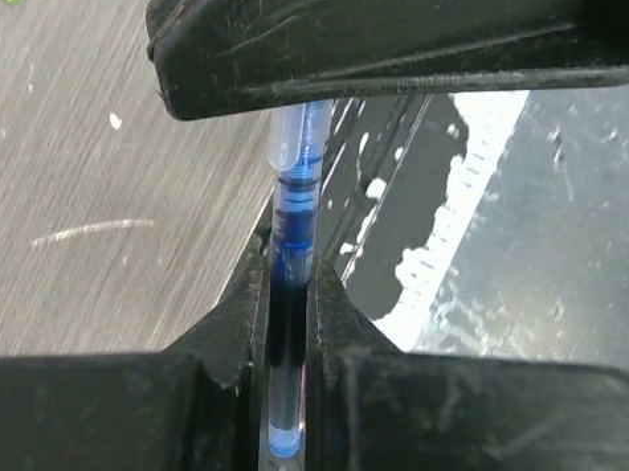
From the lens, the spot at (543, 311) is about 40.0 cm away.
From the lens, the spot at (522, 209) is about 39.2 cm away.
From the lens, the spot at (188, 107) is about 8.8 cm away.
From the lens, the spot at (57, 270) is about 33.3 cm away.
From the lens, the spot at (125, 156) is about 33.7 cm away.
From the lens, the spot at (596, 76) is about 9.0 cm away.
